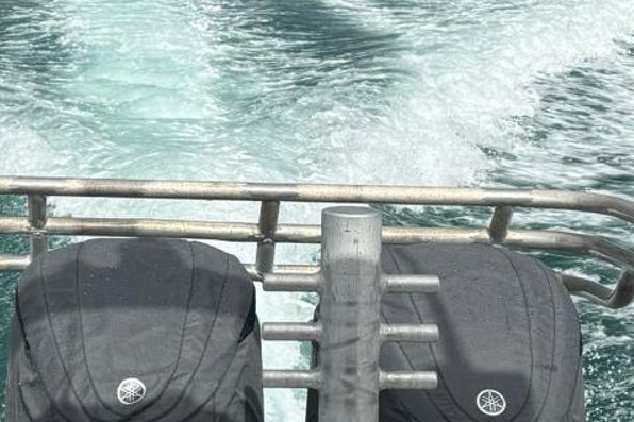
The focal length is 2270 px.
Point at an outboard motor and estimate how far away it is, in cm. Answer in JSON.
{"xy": [480, 359], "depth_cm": 424.1}
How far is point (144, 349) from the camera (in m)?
4.26
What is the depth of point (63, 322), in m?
4.30
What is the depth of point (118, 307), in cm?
429.3
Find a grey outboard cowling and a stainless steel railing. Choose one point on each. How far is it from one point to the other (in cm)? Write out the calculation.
Grey outboard cowling: pixel (135, 353), depth ≈ 425.5 cm
Stainless steel railing: pixel (265, 234), depth ≈ 457.3 cm
Gap across the image ≈ 33.1 cm
Depth gap = 457.3 − 425.5 = 31.8 cm
Distance = √(gap across the image² + depth gap²) = √(33.1² + 31.8²) = 45.9 cm
